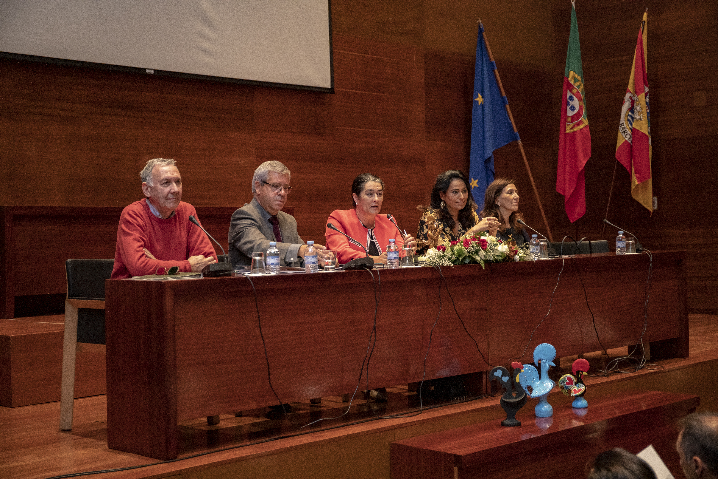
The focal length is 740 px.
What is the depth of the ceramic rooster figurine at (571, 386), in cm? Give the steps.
Opposite edges: (578, 358), (575, 407)
Actual size ≈ 21.4 cm
Size in the image = sqrt((578 - 575)^2 + (407 - 358)^2) = 49 px
Distance from the camera = focal length * actual size / size in the image = 740 * 21.4 / 49 = 323.2 cm
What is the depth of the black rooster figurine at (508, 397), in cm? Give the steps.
Opposite edges: (503, 366), (517, 426)
Actual size ≈ 24.0 cm
Size in the image = sqrt((517 - 503)^2 + (426 - 366)^2) = 62 px
Distance from the camera = focal length * actual size / size in the image = 740 * 24.0 / 62 = 286.5 cm
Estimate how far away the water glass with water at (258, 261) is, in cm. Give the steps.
Opposite edges: (258, 252), (258, 273)
Actual size ≈ 8.1 cm
Size in the image = 273 - 252 = 21 px
Distance from the camera = focal length * actual size / size in the image = 740 * 8.1 / 21 = 285.4 cm
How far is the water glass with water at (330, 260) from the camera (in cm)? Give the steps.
Opposite edges: (330, 249), (330, 271)
Actual size ≈ 8.5 cm
Size in the image = 271 - 249 = 22 px
Distance from the camera = focal length * actual size / size in the image = 740 * 8.5 / 22 = 285.9 cm
